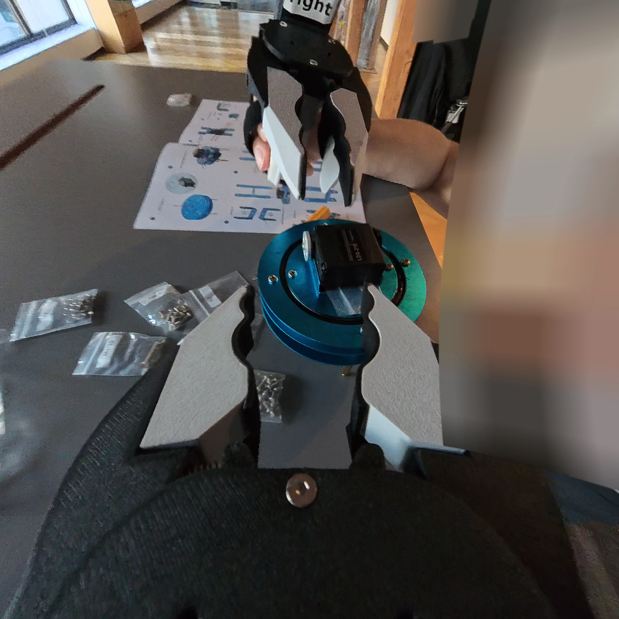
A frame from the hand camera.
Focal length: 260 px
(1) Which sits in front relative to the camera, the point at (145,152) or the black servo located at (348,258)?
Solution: The black servo located at (348,258)
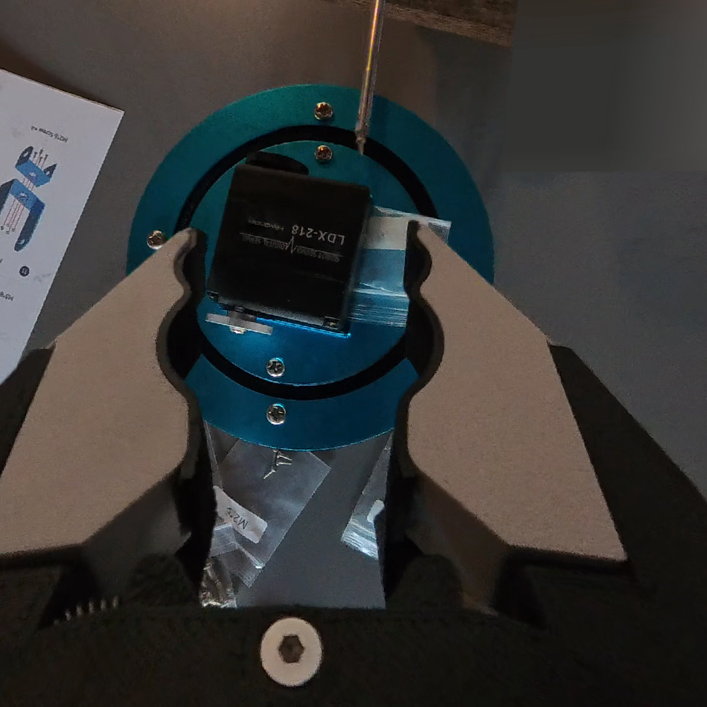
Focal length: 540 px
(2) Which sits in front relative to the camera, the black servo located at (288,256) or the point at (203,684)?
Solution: The point at (203,684)
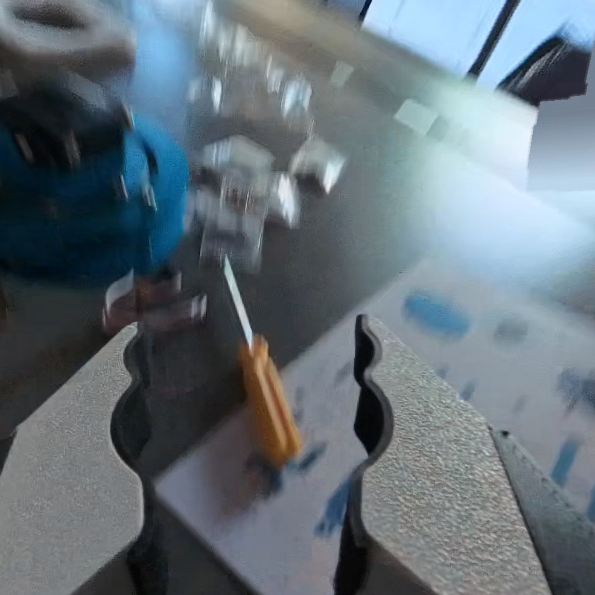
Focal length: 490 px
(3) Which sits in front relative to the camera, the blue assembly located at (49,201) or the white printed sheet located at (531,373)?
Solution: The blue assembly
